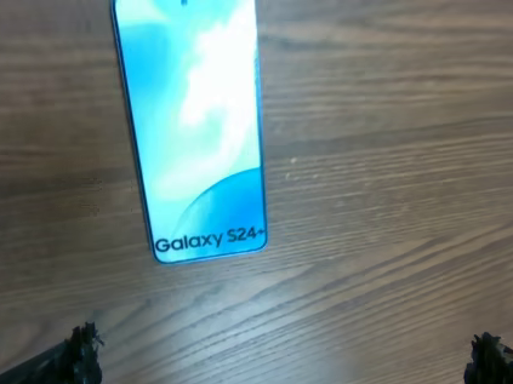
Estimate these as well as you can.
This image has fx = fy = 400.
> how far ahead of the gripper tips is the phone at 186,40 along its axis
16.6 cm
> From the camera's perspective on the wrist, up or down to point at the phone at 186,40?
up
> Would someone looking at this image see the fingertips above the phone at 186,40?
no
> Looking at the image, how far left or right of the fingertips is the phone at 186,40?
5.6 cm to the left
